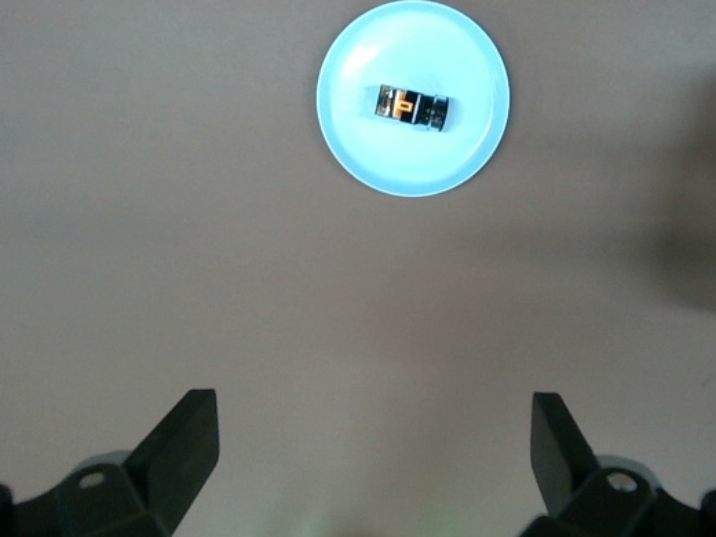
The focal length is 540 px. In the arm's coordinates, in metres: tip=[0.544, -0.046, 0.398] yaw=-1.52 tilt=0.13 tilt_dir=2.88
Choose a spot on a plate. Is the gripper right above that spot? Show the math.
Plate: pixel (362, 152)
Going straight down, the gripper lands at: (413, 199)
Offset right in the image ≈ -0.049 m
Offset up in the image ≈ 0.051 m
Image right, in the arm's axes = (cos(yaw), sin(yaw)) = (cos(-1.52), sin(-1.52)) = (0.051, -0.999)
Image up, in the arm's axes = (-sin(yaw), cos(yaw)) = (0.999, 0.051)
Move = offset right * image right + offset up * image up = -0.049 * (0.051, -0.999) + 0.051 * (0.999, 0.051) = (0.048, 0.052) m
Goal = tip + move = (0.544, -0.046) + (0.048, 0.052) = (0.592, 0.006) m
Length of the move = sqrt(0.048^2 + 0.052^2) = 0.071 m
Lined up (within 0.02 m)? 0.071 >= 0.02, so no
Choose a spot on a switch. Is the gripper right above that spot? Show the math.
Switch: pixel (412, 108)
Going straight down, the gripper lands at: (413, 199)
Offset right in the image ≈ 0.002 m
Offset up in the image ≈ 0.093 m
Image right, in the arm's axes = (cos(yaw), sin(yaw)) = (cos(-1.52), sin(-1.52)) = (0.051, -0.999)
Image up, in the arm's axes = (-sin(yaw), cos(yaw)) = (0.999, 0.051)
Move = offset right * image right + offset up * image up = 0.002 * (0.051, -0.999) + 0.093 * (0.999, 0.051) = (0.093, 0.003) m
Goal = tip + move = (0.544, -0.046) + (0.093, 0.003) = (0.637, -0.043) m
Length of the move = sqrt(0.093^2 + 0.003^2) = 0.093 m
Lined up (within 0.02 m)? 0.093 >= 0.02, so no
